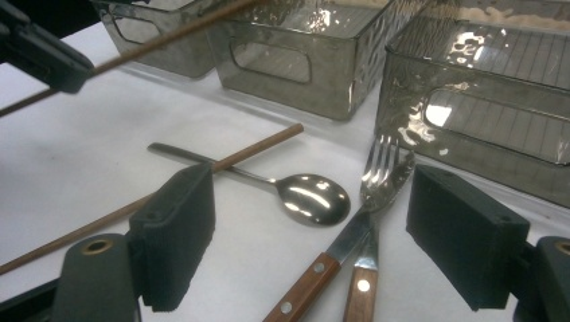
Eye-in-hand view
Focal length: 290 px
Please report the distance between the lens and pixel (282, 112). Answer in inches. 10.9 inches.
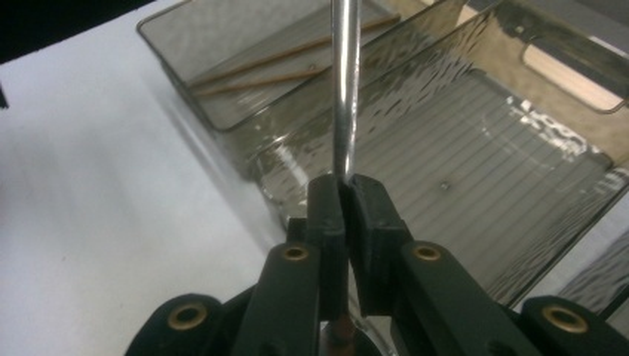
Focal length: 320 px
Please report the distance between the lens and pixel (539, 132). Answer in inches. 11.3 inches.
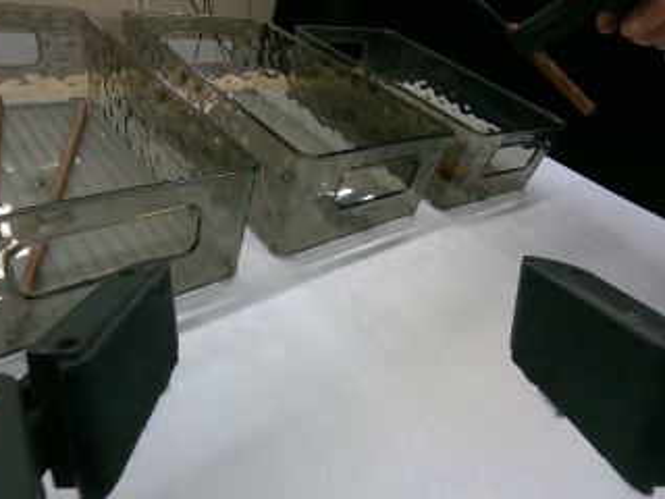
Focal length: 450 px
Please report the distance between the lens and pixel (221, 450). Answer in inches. 7.4 inches.
